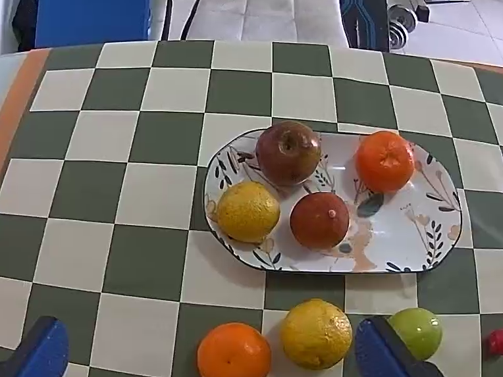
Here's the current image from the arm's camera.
Q: Suppose a camera move to centre the patterned oval plate at <415, 235> is too large. Which side of centre will the patterned oval plate at <415, 235> end up on, right or left?
A: left
Q: If the picture were mirrored top-to-bottom, would the yellow citrus then sit nearer the top edge than the dark red apple?
A: yes
Q: Compared with the brown-red fruit at <319, 219>, does the dark red apple have more room between it and the photo's top edge?
A: no
